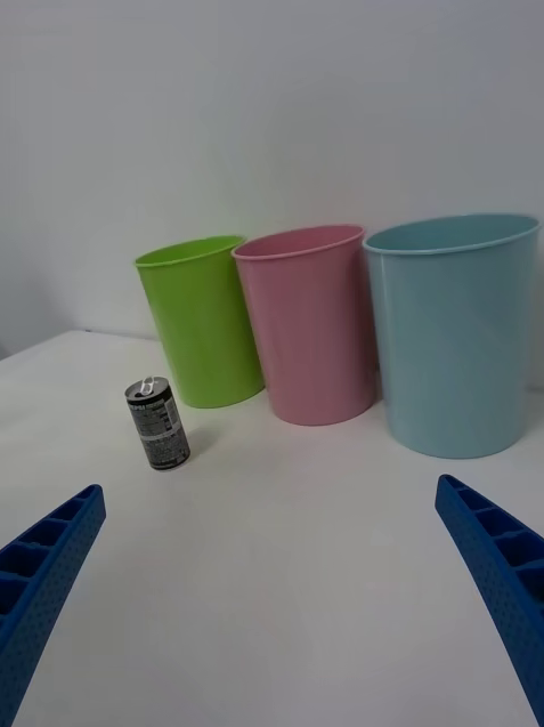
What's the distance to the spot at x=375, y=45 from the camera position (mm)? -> 501
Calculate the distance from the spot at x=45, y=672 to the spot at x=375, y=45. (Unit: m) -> 0.679
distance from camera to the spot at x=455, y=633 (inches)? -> 12.0
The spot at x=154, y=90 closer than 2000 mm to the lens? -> Yes
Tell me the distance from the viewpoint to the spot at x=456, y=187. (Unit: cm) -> 52.0
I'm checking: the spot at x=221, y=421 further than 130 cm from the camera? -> No
